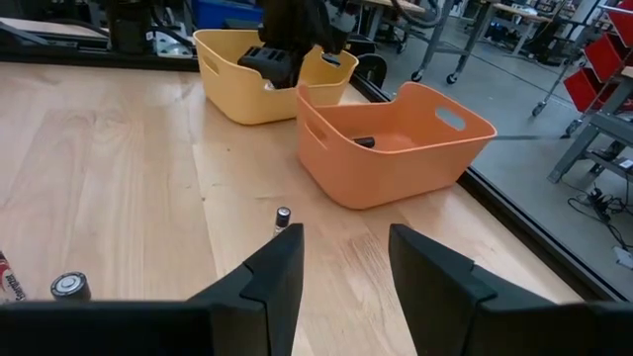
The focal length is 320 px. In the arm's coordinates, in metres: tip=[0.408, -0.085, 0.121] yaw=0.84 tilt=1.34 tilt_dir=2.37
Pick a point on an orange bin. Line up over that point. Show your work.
Orange bin: pixel (425, 151)
Where the gripper would land: below the picture
Gap right in the picture ≈ 0.093 m
Gap up in the picture ≈ 0.171 m
Picture right, in the arm's axes = (cos(yaw), sin(yaw)) = (cos(0.84), sin(0.84)) = (0.667, 0.745)
Picture up, in the arm's axes = (-sin(yaw), cos(yaw)) = (-0.745, 0.667)
Move = gap right · picture right + gap up · picture up = 0.093 · (0.667, 0.745) + 0.171 · (-0.745, 0.667) = (-0.065, 0.183) m
Target = tip + move = (0.408, -0.085) + (-0.065, 0.183) = (0.343, 0.098) m
Length of the move = √((-0.065)² + 0.183²) = 0.194 m
Lined up before the move (within 0.02 m)? 0.194 ≥ 0.02, so no
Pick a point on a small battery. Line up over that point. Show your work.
Small battery: pixel (69, 287)
Where the gripper would land: below the picture
Gap right in the picture ≈ -0.121 m
Gap up in the picture ≈ 0.018 m
Picture right, in the arm's axes = (cos(yaw), sin(yaw)) = (cos(0.84), sin(0.84)) = (0.667, 0.745)
Picture up, in the arm's axes = (-sin(yaw), cos(yaw)) = (-0.745, 0.667)
Move = gap right · picture right + gap up · picture up = -0.121 · (0.667, 0.745) + 0.018 · (-0.745, 0.667) = (-0.094, -0.078) m
Target = tip + move = (0.408, -0.085) + (-0.094, -0.078) = (0.314, -0.163) m
Length of the move = √((-0.094)² + (-0.078)²) = 0.122 m
Lined up before the move (within 0.02 m)? 0.122 ≥ 0.02, so no
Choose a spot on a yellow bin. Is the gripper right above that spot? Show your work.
Yellow bin: pixel (253, 104)
Where the gripper would land: below the picture
Gap right in the picture ≈ -0.078 m
Gap up in the picture ≈ 0.289 m
Picture right, in the arm's axes = (cos(yaw), sin(yaw)) = (cos(0.84), sin(0.84)) = (0.667, 0.745)
Picture up, in the arm's axes = (-sin(yaw), cos(yaw)) = (-0.745, 0.667)
Move = gap right · picture right + gap up · picture up = -0.078 · (0.667, 0.745) + 0.289 · (-0.745, 0.667) = (-0.267, 0.135) m
Target = tip + move = (0.408, -0.085) + (-0.267, 0.135) = (0.141, 0.050) m
Length of the move = √((-0.267)² + 0.135²) = 0.299 m
Lined up (within 0.02 m)? 0.299 ≥ 0.02, so no
